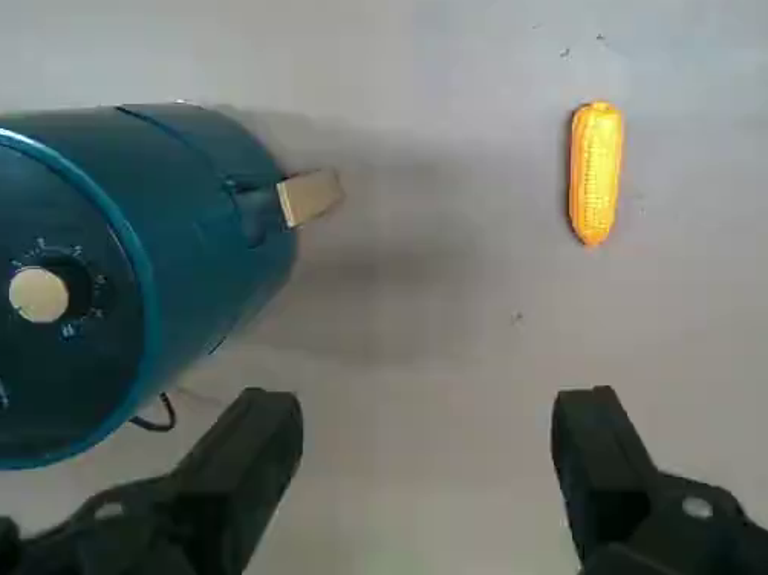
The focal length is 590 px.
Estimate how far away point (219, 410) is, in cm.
62.8
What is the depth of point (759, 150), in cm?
56.9
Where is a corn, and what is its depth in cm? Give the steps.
Location: (595, 127)
Opposite edges: (593, 245), (598, 103)
Span in pixels = √((598 − 593)² + (245 − 103)²) = 142 px
Real span ≈ 13.3 cm
Distance from the camera = focal length × real span / span in pixels = 590 × 13.3 / 142 = 55.3 cm
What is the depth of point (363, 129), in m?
0.571
